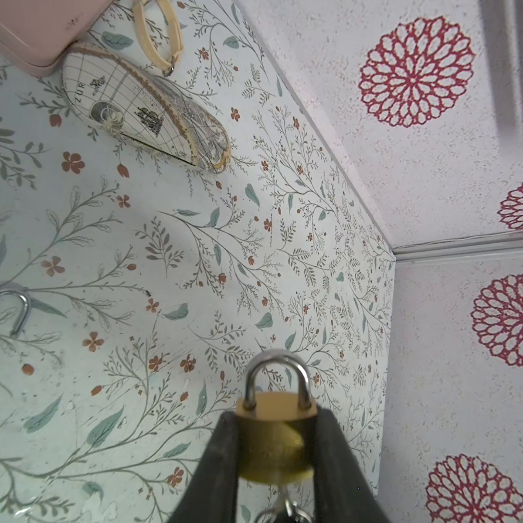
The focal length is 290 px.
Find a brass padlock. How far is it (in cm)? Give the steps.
Pixel: (275, 416)
Endpoints: (236, 414), (314, 419)
Apparent span = √((314 - 236)² + (419 - 414)²) = 78 px
Real span ≈ 2.2 cm
Depth = focal length × real span / apparent span = 290 × 2.2 / 78 = 8.2 cm
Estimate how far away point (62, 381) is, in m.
0.22
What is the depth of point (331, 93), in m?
0.54
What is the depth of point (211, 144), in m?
0.30
